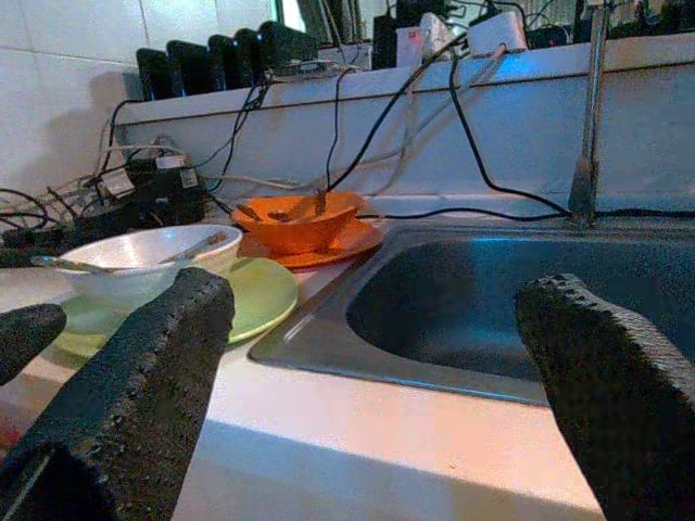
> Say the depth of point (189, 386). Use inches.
3.1 in
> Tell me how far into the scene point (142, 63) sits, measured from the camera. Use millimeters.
898 mm
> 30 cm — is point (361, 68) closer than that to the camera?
No
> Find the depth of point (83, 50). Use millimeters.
867 mm
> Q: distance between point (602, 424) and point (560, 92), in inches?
24.3 in
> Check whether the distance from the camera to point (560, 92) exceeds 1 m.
No
